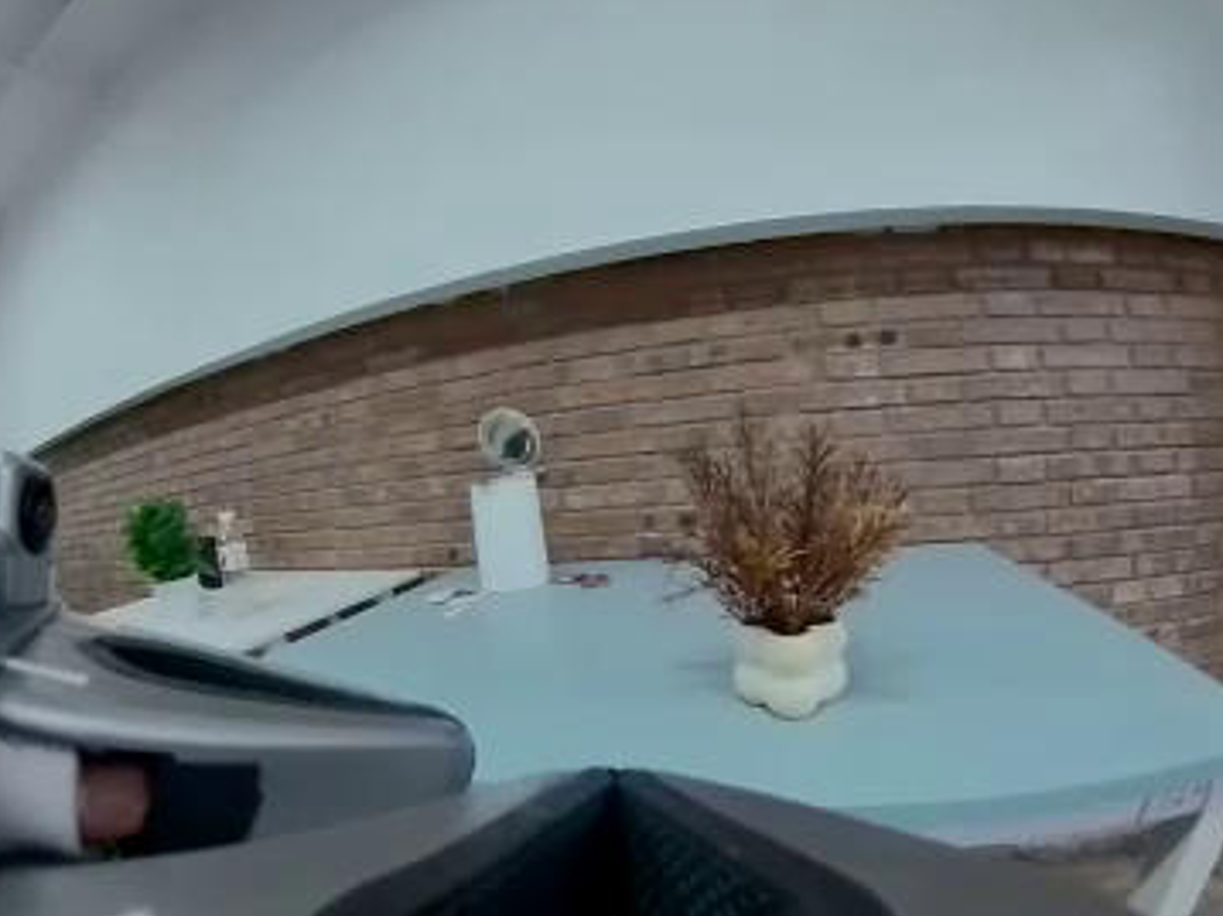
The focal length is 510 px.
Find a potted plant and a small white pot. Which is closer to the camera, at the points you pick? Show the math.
Potted plant: at (155, 531), depth ≈ 86.9 cm
Small white pot: at (787, 675), depth ≈ 42.0 cm
Comparison: 42.0 < 86.9
Closer to the camera: small white pot
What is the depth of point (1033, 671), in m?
0.416
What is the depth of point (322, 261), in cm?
112.3
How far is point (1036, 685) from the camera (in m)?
0.392
